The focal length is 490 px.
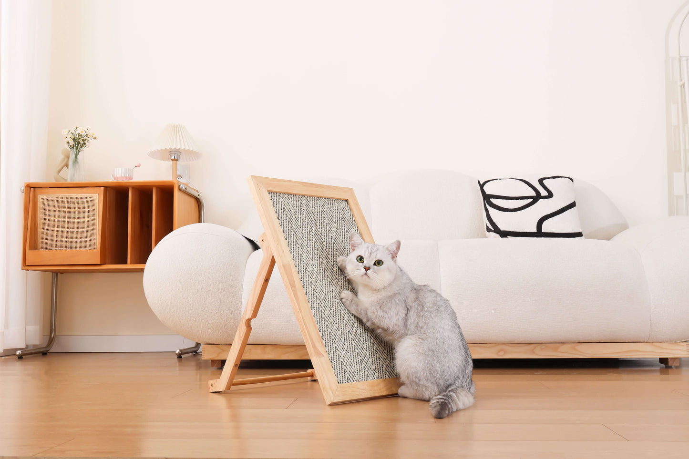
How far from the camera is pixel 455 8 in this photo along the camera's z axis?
113 inches

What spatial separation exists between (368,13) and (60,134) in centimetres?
194

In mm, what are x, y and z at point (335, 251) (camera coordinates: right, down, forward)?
(-27, 67, 1477)

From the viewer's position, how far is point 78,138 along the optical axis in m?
2.56

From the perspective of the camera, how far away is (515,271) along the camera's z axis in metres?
1.77

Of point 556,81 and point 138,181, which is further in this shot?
point 556,81

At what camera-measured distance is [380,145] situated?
2838mm

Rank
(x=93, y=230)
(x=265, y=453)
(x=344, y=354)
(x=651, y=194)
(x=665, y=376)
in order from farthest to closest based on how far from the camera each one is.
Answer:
(x=651, y=194), (x=93, y=230), (x=665, y=376), (x=344, y=354), (x=265, y=453)

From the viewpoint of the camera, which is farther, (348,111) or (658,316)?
(348,111)

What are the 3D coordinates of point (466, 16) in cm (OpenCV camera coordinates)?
(71, -124, 287)

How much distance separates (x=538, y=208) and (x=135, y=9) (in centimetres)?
254

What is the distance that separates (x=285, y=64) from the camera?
289cm

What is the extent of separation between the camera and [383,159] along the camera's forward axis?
2828 millimetres

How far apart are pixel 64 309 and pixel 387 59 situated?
2.32 m

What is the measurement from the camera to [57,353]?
2.56 meters

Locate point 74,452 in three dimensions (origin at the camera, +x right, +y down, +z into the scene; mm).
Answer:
(-458, 379, 835)

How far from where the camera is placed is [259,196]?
1.33m

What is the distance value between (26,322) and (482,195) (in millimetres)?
2351

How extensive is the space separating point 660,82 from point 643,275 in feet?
5.10

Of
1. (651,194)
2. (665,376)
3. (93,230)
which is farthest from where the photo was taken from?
(651,194)

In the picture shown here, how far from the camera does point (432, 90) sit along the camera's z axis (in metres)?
2.86

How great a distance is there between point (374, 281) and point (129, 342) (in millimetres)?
1925
